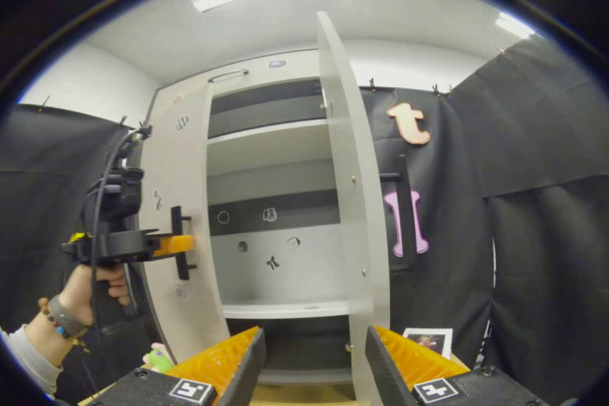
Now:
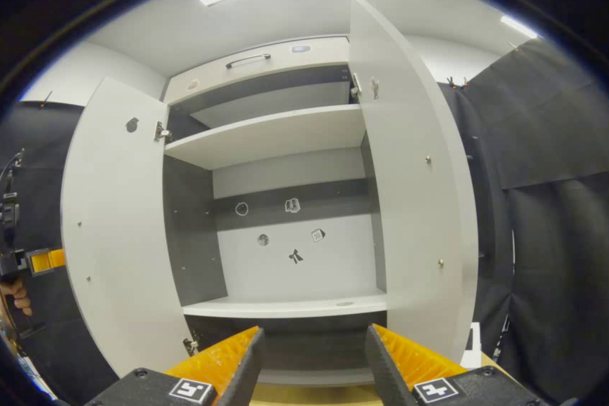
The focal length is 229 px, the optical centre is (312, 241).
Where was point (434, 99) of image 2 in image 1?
[358, 123]
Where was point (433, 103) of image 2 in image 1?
[356, 126]
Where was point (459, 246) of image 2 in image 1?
[371, 256]
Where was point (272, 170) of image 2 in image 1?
[252, 181]
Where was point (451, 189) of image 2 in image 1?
[366, 206]
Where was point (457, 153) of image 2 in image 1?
[372, 173]
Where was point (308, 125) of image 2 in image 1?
[280, 140]
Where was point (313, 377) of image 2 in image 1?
[286, 376]
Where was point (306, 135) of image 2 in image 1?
[280, 149]
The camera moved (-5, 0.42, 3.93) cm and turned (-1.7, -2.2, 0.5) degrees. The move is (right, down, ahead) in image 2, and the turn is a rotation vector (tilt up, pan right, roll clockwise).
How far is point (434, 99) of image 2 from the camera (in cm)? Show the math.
Same point in image 1: (358, 123)
Lens distortion: too large to triangulate
Depth ≈ 12.7 cm
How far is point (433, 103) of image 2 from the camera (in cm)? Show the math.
Same point in image 1: (356, 126)
Lens distortion: too large to triangulate
Depth ≈ 12.7 cm
